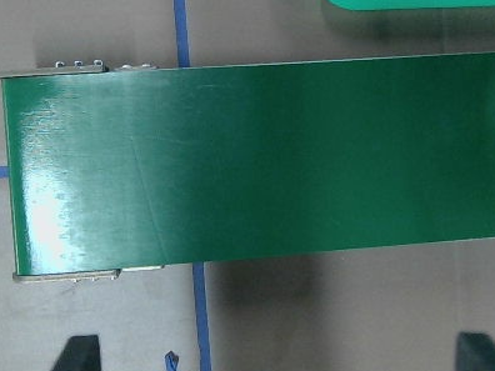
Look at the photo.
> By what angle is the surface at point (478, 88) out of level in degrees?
1°
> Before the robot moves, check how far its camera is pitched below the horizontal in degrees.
81°
